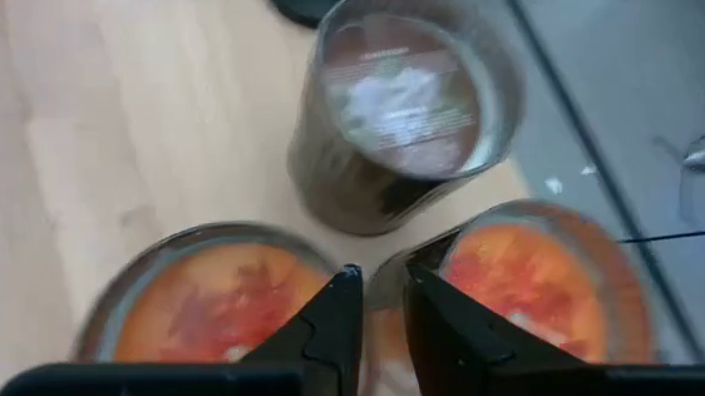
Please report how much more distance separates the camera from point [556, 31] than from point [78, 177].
It's 53.9 inches deeper.
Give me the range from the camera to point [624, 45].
About 69.2 inches from the camera.
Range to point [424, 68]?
I'd estimate 6.3 inches.
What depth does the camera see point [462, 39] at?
That's 6.3 inches.
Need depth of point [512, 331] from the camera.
That's 2.7 inches.
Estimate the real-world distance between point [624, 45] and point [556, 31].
That's roughly 12.9 inches.
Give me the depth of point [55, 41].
Around 13.7 inches.
